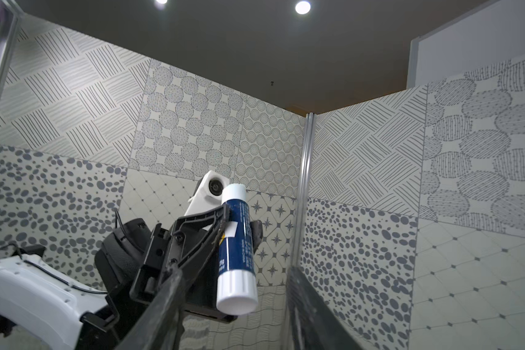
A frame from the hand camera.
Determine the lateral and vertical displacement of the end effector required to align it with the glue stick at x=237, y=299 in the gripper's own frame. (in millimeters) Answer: right: 2 mm; down: 31 mm
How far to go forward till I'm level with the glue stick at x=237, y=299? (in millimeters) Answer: 11 mm
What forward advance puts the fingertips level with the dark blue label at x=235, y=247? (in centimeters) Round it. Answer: 4 cm
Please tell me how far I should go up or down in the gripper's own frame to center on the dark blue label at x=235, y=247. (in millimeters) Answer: down: 21 mm
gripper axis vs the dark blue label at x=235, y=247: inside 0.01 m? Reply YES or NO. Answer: NO
